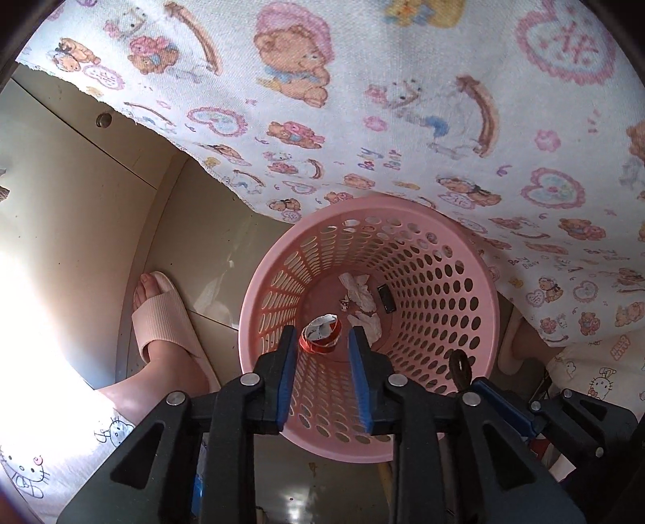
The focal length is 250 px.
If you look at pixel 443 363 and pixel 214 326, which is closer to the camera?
pixel 443 363

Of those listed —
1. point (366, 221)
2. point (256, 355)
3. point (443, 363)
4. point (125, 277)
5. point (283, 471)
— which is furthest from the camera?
point (283, 471)

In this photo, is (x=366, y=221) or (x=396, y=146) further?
(x=366, y=221)

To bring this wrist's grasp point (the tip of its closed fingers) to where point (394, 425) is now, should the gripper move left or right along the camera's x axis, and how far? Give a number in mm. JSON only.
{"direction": "right", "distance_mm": 23}

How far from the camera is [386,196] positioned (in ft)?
0.635

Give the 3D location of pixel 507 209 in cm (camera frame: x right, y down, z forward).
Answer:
(10.5, -3.4, 10.8)

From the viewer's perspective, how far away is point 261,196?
0.257 metres

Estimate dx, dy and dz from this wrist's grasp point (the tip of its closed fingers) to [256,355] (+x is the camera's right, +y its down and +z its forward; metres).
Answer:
(-0.053, 0.037, 0.061)

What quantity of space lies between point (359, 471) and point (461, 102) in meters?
0.575

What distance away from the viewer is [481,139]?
0.065m

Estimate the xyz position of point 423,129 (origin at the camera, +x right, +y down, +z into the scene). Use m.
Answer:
(0.037, -0.051, 0.075)

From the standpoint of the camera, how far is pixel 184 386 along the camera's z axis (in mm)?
290

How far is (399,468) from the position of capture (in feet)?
0.141

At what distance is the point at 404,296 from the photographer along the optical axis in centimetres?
37.5

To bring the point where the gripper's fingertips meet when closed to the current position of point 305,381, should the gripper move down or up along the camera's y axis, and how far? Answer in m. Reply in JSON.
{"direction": "down", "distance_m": 0.103}

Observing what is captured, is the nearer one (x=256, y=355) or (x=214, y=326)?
(x=256, y=355)

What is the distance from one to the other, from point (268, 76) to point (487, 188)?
10.7 cm

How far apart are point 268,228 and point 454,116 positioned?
1.192 feet

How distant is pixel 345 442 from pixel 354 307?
0.763 ft

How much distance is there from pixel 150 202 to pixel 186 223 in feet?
0.261

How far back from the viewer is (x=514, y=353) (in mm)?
392

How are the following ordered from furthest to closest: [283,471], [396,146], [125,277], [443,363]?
[283,471] > [125,277] > [443,363] > [396,146]

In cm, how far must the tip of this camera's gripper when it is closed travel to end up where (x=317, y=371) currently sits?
23.8

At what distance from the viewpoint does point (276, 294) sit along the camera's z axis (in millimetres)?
235

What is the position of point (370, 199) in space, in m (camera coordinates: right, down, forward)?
(0.041, -0.057, 0.195)

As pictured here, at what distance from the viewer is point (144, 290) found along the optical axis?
0.344 metres

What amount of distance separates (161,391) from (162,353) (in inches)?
2.67
